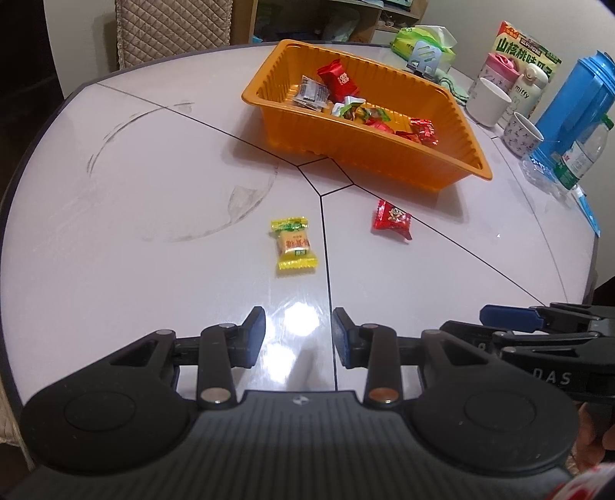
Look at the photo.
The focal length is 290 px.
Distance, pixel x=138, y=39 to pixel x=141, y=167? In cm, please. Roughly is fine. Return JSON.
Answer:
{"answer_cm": 85}
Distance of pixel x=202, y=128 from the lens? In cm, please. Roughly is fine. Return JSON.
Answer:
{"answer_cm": 30}
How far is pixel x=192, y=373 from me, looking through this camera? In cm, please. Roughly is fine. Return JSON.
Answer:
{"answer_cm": 17}
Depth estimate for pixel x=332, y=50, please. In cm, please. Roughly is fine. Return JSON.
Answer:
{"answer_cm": 35}
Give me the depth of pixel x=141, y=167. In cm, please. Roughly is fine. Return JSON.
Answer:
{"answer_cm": 26}
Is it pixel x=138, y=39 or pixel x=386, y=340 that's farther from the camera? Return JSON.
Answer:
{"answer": "pixel x=138, y=39"}
